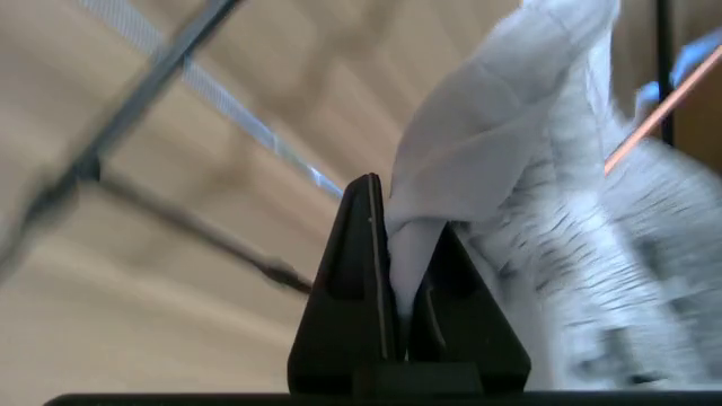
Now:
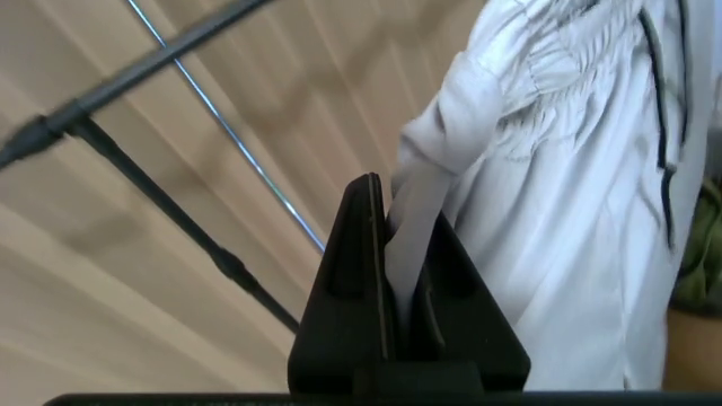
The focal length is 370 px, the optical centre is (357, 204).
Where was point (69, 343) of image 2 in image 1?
[154, 347]
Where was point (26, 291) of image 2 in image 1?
[104, 312]
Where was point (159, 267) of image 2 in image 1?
[216, 271]
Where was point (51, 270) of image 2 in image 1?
[119, 290]
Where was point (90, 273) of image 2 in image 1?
[155, 287]
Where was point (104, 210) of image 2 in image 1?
[150, 229]
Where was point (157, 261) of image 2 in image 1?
[212, 265]
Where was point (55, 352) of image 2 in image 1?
[145, 355]
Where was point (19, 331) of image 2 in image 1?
[110, 343]
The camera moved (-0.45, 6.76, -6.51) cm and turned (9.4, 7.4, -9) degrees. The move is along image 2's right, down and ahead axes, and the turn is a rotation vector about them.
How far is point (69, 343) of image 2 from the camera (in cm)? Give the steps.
In image 1: (154, 347)
Lens distortion: small
Without the rotation = (154, 347) rotated by (-9.4, -7.4, 9) degrees = (37, 395)
Disparity in y = 395 − 343 = 52 px
Pixels from centre = 395 − 204 = 191 px
Depth = (focal length × move down − pixels from centre × move ahead) ÷ disparity = (370 × 6.76 − 191 × (-6.51)) ÷ 52 = (2501.2 − (-1243.41)) ÷ 52 = 3744.61 ÷ 52 = 72.0 cm
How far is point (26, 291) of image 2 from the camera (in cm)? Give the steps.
In image 1: (104, 312)
Lens distortion: small
Without the rotation = (104, 312) rotated by (-9.4, -7.4, 9) degrees = (-14, 345)
Disparity in y = 345 − 291 = 54 px
Pixels from centre = 345 − 204 = 141 px
Depth = (focal length × move down − pixels from centre × move ahead) ÷ disparity = (370 × 6.76 − 141 × (-6.51)) ÷ 54 = (2501.2 − (-917.91)) ÷ 54 = 3419.11 ÷ 54 = 63.3 cm
